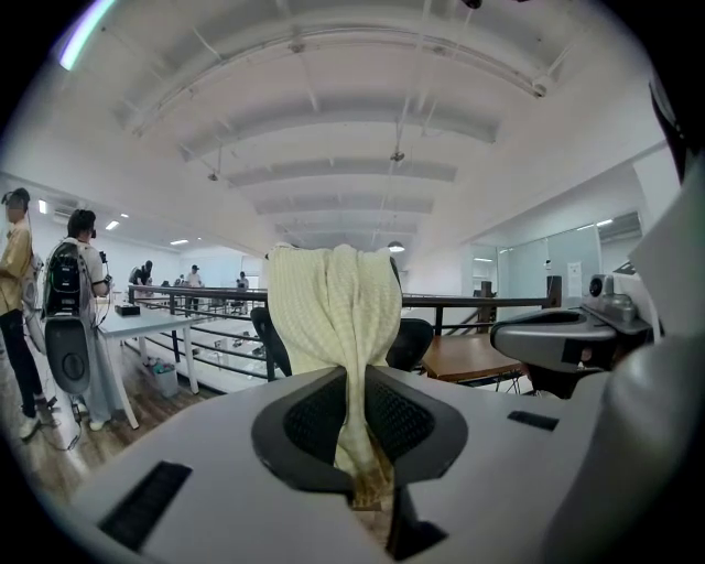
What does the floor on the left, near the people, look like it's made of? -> Wood or wood-effect boards
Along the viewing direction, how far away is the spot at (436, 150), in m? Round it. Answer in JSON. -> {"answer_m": 2.3}
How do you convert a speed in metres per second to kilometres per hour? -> Multiply the speed in metres per second by 3.6.
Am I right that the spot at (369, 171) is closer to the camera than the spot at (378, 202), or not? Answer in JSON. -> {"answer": true}
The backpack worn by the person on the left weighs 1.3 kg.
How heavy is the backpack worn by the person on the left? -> 1.3 kg
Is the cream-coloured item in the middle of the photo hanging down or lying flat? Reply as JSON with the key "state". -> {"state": "hanging down"}
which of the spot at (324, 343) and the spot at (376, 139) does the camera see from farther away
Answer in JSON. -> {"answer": "spot at (376, 139)"}
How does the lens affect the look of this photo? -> It gives a very wide fisheye view, with curved lines and dark corners.
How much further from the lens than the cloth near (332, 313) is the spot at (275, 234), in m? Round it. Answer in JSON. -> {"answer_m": 5.4}
